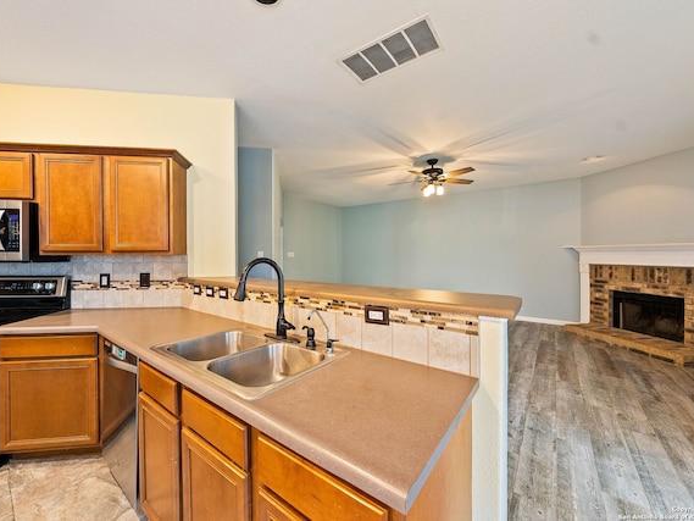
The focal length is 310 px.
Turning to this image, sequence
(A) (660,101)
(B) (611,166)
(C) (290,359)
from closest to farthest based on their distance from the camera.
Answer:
1. (C) (290,359)
2. (A) (660,101)
3. (B) (611,166)

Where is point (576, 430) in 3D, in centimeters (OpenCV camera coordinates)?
(170, 127, 240)

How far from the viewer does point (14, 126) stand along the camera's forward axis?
2274mm

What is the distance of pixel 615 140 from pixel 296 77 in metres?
3.78

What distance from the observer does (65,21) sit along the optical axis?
1705mm

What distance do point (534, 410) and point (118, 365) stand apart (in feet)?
10.1

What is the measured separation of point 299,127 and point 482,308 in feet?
9.22

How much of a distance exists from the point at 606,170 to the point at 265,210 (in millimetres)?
5262

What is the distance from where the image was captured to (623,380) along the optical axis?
3.34 meters

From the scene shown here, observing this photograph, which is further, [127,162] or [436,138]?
[436,138]

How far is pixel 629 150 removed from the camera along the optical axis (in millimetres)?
4144

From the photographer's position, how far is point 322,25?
5.93 ft

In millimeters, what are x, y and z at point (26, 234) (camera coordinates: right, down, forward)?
(-2147, -170, 1958)

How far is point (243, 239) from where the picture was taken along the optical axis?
3.53 meters

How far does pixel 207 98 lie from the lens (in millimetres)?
2594

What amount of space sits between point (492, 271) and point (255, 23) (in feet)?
19.2

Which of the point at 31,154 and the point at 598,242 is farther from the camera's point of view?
the point at 598,242

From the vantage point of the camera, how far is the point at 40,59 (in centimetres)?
201

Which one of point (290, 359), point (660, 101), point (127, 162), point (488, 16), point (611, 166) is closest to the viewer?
point (290, 359)

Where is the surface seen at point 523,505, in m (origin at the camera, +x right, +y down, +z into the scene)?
(0.93, 1.31, 1.69)

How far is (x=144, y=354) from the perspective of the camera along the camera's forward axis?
4.39ft

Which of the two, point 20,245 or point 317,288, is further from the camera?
point 20,245

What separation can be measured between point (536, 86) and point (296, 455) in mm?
3019
